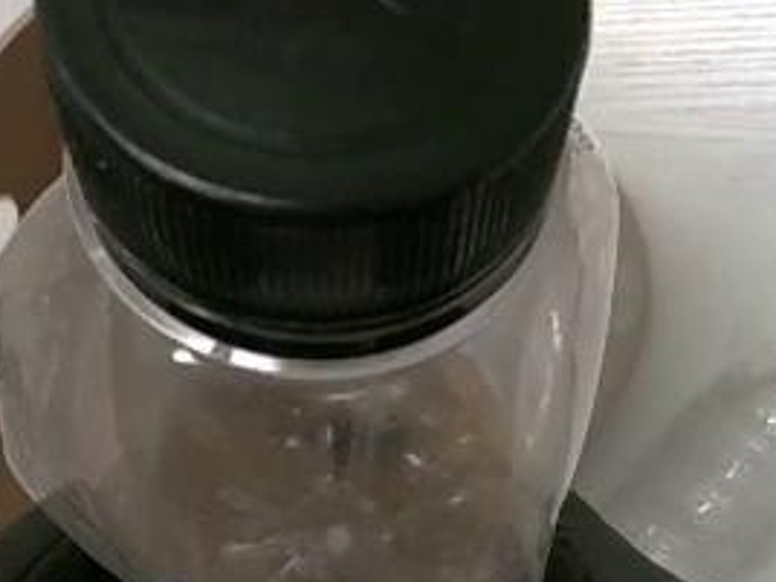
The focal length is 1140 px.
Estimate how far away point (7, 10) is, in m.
0.591
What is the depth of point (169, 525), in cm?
10.2
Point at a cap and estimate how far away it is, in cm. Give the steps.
Location: (311, 4)
Opposite edges: (47, 63), (583, 63)
Size in the image = 583 - 47 = 536 px
Physical size ≈ 3.5 cm
Depth = focal length * physical size / size in the image = 1140 * 3.5 / 536 = 7.4 cm
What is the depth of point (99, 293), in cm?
9.3
